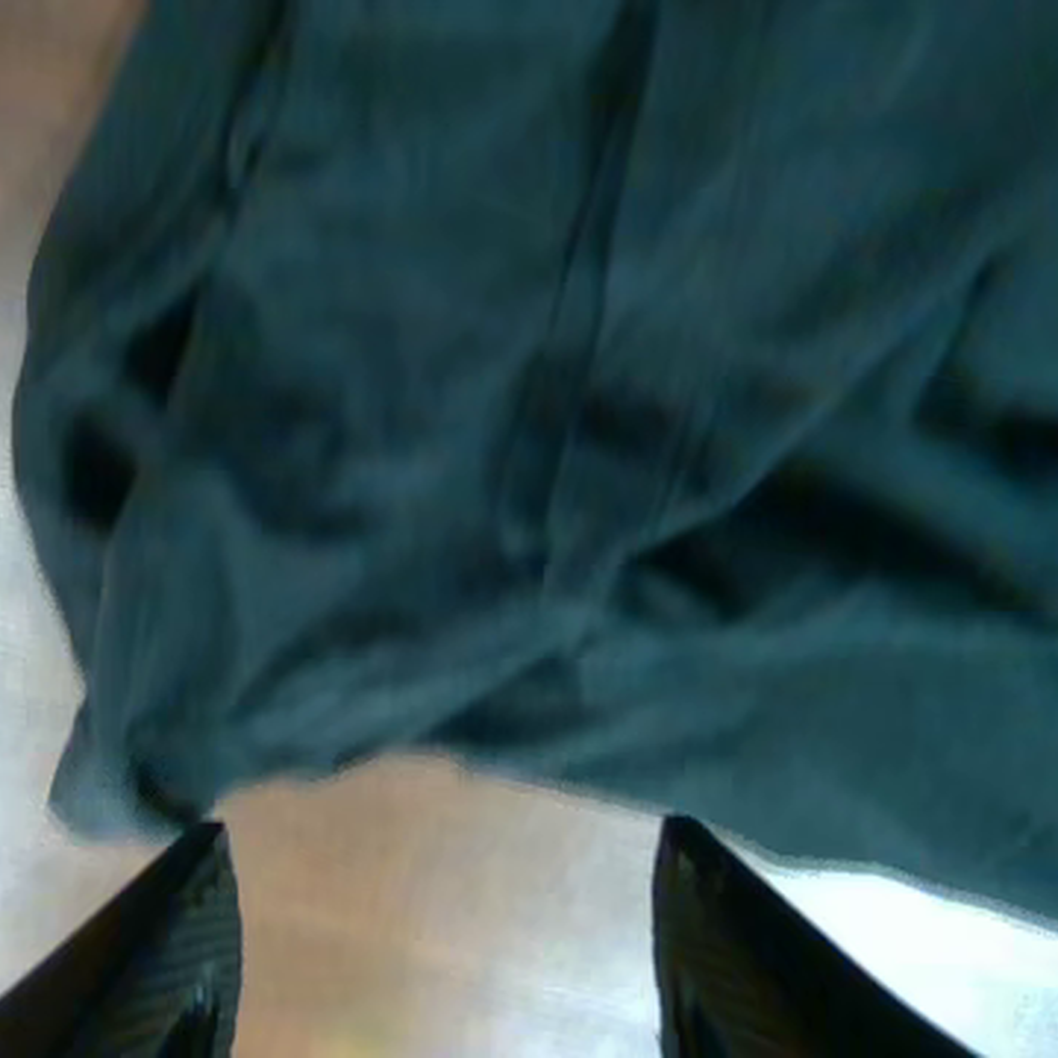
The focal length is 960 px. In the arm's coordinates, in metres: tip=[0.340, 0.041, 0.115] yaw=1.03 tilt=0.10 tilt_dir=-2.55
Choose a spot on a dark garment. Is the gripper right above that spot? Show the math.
Dark garment: pixel (700, 424)
Where the gripper would land: (497, 481)
Gap right in the picture ≈ 0.040 m
Gap up in the picture ≈ 0.013 m
Picture right, in the arm's axes = (cos(yaw), sin(yaw)) = (cos(1.03), sin(1.03)) = (0.515, 0.857)
Picture up, in the arm's axes = (-sin(yaw), cos(yaw)) = (-0.857, 0.515)
Move = gap right * picture right + gap up * picture up = 0.040 * (0.515, 0.857) + 0.013 * (-0.857, 0.515) = (0.009, 0.041) m
Goal = tip + move = (0.340, 0.041) + (0.009, 0.041) = (0.349, 0.082) m
Length of the move = sqrt(0.009^2 + 0.041^2) = 0.042 m
Lined up (within 0.02 m)? 0.042 >= 0.02, so no
